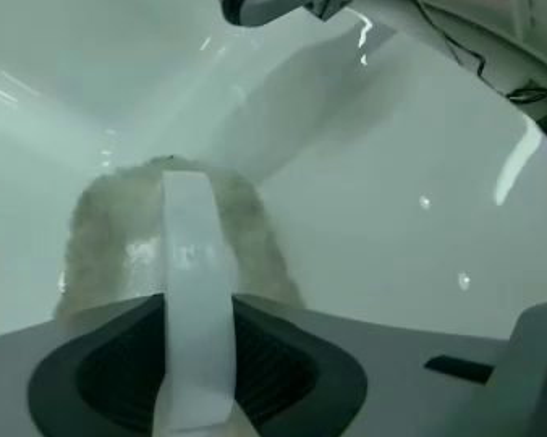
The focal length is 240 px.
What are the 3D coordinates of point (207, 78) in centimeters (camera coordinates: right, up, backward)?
(-10.0, 23.8, -36.1)

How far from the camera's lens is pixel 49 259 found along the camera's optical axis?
227 mm

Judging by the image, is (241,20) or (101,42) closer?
(241,20)

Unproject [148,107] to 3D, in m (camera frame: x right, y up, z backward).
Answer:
(-0.210, 0.193, -0.354)

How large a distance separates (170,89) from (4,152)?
29.5cm

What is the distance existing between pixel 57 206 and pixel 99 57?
0.850 ft

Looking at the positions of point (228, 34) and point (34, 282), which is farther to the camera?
point (228, 34)

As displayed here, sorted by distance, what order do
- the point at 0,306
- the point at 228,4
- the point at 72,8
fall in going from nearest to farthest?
the point at 228,4, the point at 0,306, the point at 72,8

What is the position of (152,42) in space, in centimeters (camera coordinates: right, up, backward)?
(-18.3, 29.3, -30.4)

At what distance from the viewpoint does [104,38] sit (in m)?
0.258

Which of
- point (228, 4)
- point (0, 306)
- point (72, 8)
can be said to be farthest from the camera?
point (72, 8)

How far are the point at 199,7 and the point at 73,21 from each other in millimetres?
216

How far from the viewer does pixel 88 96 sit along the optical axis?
0.296 metres

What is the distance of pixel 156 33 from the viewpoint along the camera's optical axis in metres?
0.297

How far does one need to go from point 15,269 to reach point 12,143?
0.197 meters

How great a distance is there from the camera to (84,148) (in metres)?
0.312

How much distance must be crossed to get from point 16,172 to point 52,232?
10.8 cm

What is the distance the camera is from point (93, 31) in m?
0.242

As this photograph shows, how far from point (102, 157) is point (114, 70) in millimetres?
156

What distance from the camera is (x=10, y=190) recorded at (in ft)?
0.659

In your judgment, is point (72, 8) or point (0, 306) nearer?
point (0, 306)

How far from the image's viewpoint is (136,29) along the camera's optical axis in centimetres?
27.8

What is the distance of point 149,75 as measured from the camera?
1.088ft
